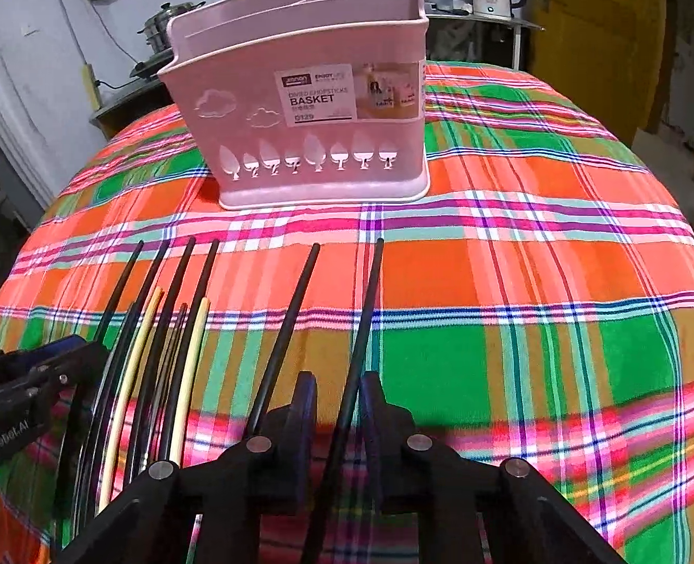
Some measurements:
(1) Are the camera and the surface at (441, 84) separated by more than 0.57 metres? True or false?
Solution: false
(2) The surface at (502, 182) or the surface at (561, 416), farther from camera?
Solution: the surface at (502, 182)
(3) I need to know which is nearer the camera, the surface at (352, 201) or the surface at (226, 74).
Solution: the surface at (226, 74)
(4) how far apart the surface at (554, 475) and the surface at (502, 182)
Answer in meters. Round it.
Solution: 0.17 metres
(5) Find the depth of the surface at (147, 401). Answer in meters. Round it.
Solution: 0.13 metres
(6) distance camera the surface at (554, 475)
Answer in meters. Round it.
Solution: 0.09 metres
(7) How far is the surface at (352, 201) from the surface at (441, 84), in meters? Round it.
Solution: 0.23 metres
